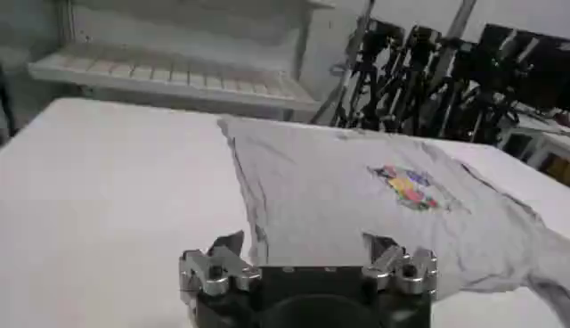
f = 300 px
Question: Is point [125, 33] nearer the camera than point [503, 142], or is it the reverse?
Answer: Point [125, 33]

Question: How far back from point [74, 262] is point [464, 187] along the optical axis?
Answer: 0.337 meters

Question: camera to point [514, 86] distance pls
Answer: 1.632 meters

